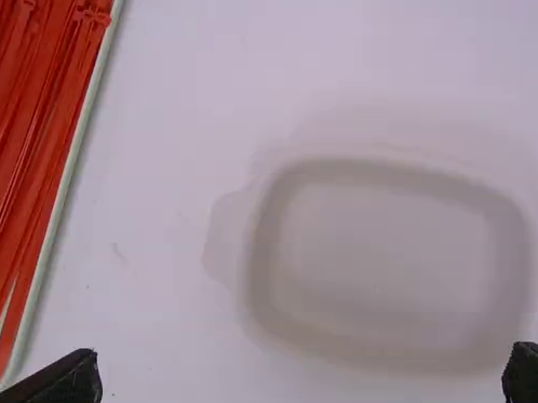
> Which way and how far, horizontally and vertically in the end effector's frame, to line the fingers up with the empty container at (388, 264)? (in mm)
right: 61 mm, down: 95 mm
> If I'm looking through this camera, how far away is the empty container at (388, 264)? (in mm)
309 mm
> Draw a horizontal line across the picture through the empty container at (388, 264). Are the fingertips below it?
yes
